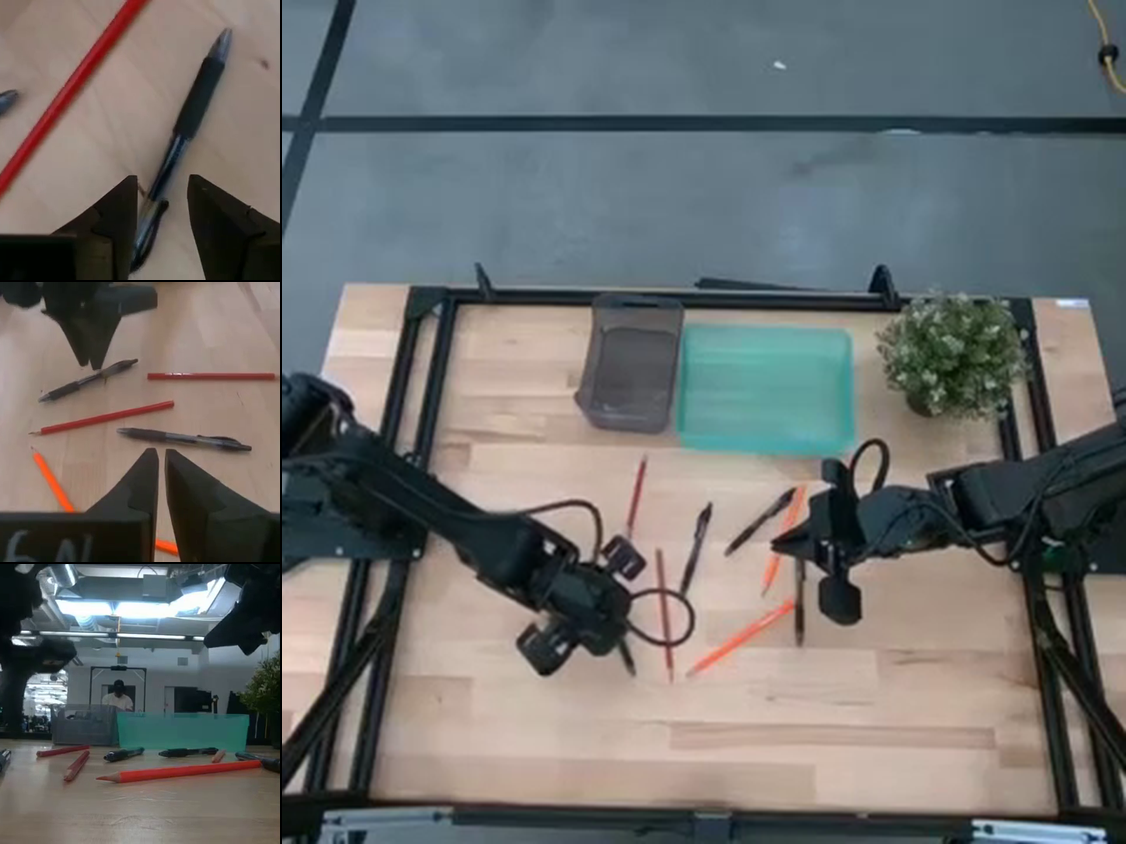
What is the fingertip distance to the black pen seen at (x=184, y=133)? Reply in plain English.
I'd put it at 0.027 m.

